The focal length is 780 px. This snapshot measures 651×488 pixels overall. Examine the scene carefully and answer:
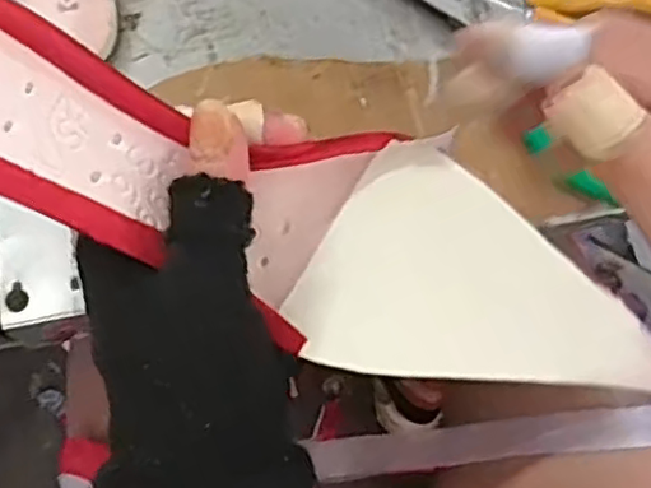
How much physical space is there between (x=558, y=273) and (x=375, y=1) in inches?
8.26

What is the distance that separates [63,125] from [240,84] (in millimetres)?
158

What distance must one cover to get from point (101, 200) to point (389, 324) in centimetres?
8.9

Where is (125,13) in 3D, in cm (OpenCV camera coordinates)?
(-9.8, -11.2, 36.6)

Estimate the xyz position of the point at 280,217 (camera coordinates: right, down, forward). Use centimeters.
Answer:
(-1.4, -0.9, 24.0)

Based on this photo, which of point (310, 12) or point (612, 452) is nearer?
point (310, 12)

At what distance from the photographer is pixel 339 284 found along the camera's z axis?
230 mm

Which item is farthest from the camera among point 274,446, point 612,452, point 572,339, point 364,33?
point 612,452

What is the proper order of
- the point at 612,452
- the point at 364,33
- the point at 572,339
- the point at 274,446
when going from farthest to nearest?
the point at 612,452 → the point at 364,33 → the point at 274,446 → the point at 572,339

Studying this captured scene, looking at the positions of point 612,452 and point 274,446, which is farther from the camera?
point 612,452

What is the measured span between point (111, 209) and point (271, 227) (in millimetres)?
50

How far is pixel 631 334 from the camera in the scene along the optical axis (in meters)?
0.204

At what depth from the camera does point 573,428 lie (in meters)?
0.483

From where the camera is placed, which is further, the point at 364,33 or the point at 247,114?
the point at 364,33

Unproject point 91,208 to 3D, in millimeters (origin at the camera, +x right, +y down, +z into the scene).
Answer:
(-67, -10, 216)

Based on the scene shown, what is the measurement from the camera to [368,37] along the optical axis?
1.219 feet

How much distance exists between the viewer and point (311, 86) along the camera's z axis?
36.1 cm

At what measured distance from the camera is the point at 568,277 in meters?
0.209

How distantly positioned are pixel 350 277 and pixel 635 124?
0.285 feet

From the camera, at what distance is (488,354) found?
0.214m

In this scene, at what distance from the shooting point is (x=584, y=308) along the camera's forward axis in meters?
0.208

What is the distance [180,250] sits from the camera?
0.675 feet

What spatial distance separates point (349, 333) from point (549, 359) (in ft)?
0.180
